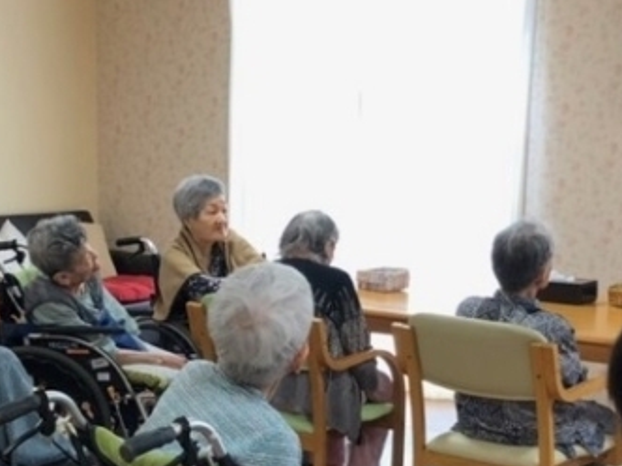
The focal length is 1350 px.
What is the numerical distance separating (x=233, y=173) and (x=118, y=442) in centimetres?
445

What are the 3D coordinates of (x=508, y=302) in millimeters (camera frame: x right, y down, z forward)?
(554, 195, 3794)

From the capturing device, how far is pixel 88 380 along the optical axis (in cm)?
339

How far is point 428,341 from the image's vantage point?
374cm

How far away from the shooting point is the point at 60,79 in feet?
23.5

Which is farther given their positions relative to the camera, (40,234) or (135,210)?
(135,210)

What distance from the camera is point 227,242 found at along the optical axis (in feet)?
15.9

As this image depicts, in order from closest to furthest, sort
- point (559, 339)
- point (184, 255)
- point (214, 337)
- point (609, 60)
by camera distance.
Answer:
point (214, 337)
point (559, 339)
point (184, 255)
point (609, 60)

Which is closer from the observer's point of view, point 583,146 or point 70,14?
point 583,146

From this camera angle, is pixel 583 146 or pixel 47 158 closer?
pixel 583 146

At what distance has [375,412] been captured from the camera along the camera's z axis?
4.18 meters

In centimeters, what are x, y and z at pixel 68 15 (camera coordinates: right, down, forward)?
(-129, -115, 717)

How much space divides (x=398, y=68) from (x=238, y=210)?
114 centimetres

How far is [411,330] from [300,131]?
9.38ft

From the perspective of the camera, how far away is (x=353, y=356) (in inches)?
159

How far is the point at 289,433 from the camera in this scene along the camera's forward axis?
2.43 m

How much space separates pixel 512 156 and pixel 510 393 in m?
2.37

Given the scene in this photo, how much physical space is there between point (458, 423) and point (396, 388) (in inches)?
13.5

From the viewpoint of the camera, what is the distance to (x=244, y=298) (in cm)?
255

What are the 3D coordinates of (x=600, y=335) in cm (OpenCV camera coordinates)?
(84, 30, 394)

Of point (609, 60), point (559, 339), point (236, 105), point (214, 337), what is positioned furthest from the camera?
point (236, 105)

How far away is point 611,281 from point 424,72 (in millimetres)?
1268

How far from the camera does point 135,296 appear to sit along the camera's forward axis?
21.3ft
